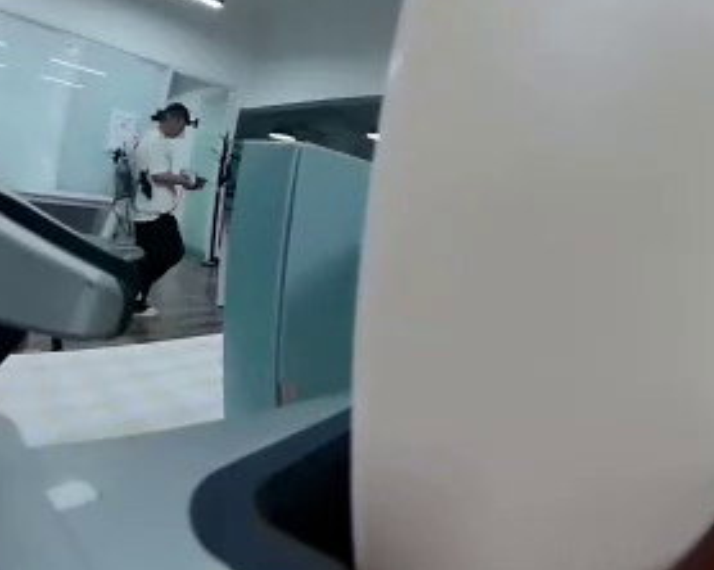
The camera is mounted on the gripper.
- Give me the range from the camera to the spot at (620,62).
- Close to 4.9 cm.
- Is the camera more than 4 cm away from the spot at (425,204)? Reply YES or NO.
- YES
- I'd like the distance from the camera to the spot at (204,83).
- That's 500.4 cm.
